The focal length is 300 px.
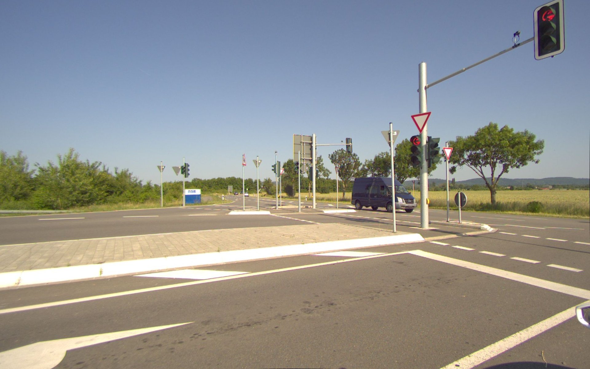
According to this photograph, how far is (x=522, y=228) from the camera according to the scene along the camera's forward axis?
11187 millimetres

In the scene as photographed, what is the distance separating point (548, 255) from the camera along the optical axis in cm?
666

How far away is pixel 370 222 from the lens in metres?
12.4

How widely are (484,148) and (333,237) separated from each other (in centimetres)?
3116

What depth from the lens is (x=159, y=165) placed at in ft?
71.1

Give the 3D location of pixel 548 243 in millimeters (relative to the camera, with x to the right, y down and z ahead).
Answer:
(6837, 1477, 8223)

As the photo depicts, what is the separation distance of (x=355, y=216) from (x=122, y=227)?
413 inches

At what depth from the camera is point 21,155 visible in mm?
30702

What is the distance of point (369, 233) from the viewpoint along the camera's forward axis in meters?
8.58

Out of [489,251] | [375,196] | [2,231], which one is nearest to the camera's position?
[489,251]

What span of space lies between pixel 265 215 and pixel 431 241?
9129 mm

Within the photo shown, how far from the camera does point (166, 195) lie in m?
43.4

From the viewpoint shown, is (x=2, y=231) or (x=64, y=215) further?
(x=64, y=215)

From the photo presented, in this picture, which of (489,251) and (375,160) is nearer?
(489,251)

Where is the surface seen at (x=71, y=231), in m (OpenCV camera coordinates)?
(-6.73, 1.27, 9.01)

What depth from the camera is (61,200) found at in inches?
1045

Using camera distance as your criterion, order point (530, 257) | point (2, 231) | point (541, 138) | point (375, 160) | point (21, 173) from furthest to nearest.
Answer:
point (375, 160), point (541, 138), point (21, 173), point (2, 231), point (530, 257)

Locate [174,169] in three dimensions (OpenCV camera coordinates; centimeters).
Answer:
(-1014, -140, 2501)

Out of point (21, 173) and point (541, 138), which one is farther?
point (541, 138)

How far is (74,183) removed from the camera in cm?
2745

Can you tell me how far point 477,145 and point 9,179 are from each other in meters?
47.7

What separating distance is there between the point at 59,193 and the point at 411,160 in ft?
100

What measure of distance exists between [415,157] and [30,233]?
12.5 m
